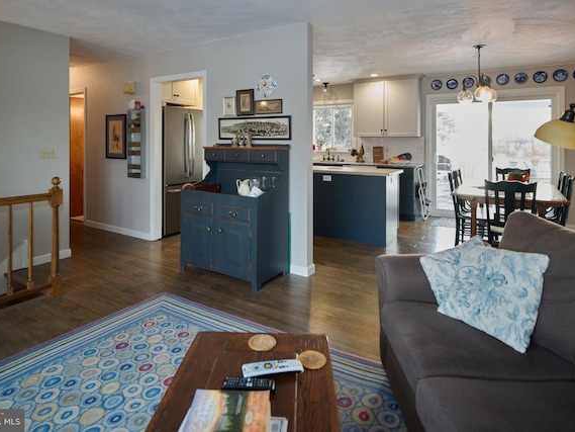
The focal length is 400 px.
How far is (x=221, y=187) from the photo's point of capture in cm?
464

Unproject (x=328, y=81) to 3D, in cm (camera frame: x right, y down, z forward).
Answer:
(80, -260, 781)

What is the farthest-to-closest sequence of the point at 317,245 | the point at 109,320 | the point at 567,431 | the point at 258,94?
the point at 317,245, the point at 258,94, the point at 109,320, the point at 567,431

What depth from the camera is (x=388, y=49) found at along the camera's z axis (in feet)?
17.1

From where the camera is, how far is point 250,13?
3.67 metres

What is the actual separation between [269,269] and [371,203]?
2098 mm

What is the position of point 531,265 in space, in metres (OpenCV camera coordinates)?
(1.08, 0.22, 1.82)

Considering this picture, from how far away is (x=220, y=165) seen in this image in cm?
464

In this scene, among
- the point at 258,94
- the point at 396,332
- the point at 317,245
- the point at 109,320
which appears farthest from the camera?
the point at 317,245

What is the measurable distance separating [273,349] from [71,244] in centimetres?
457

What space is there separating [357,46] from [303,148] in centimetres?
188

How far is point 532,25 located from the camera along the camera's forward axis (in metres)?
4.21

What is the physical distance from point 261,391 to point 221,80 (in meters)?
3.93

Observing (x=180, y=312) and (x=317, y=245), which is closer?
(x=180, y=312)

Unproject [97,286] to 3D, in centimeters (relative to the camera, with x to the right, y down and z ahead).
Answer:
(-176, 66, 369)

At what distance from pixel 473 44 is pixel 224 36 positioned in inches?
118

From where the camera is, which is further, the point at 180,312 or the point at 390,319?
the point at 180,312

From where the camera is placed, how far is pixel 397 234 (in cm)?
608

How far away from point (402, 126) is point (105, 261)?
5.43 meters

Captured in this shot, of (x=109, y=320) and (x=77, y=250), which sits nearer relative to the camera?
(x=109, y=320)

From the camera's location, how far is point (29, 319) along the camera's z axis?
2.97 m

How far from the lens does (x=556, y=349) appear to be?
5.47 feet

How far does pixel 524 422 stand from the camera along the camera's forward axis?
4.00ft
